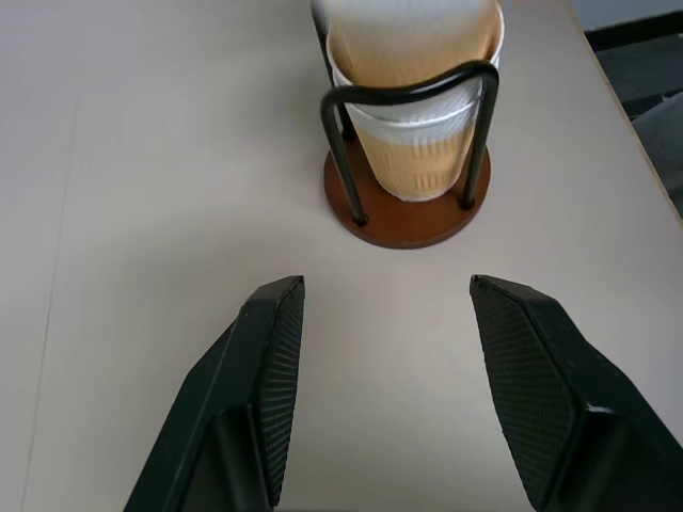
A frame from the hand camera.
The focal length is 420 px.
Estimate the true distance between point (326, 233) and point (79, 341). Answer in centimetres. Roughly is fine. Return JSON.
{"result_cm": 17}

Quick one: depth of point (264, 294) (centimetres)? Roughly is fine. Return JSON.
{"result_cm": 8}

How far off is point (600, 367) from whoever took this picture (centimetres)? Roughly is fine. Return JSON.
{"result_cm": 6}

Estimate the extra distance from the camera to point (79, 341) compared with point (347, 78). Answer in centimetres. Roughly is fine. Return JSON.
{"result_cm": 8}

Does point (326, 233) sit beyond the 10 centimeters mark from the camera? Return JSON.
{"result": true}

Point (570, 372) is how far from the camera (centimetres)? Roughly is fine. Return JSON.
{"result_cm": 6}

